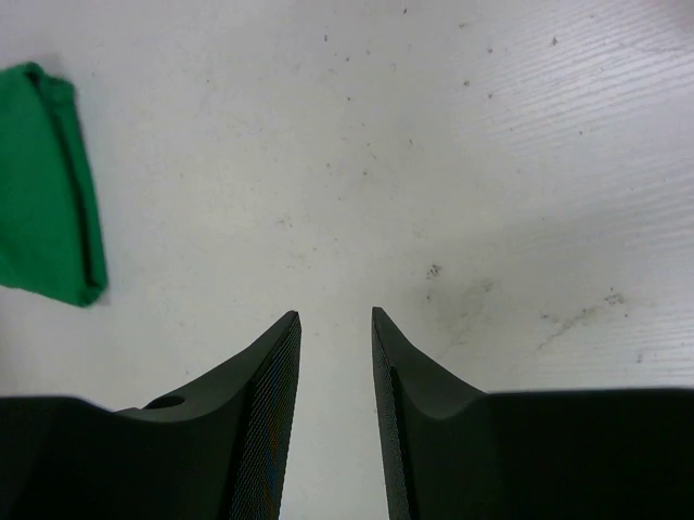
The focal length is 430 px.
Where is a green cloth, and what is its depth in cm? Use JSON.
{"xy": [51, 249], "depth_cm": 42.5}
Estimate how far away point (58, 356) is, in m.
0.506
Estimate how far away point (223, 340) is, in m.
0.364
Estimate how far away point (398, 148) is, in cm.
25.7
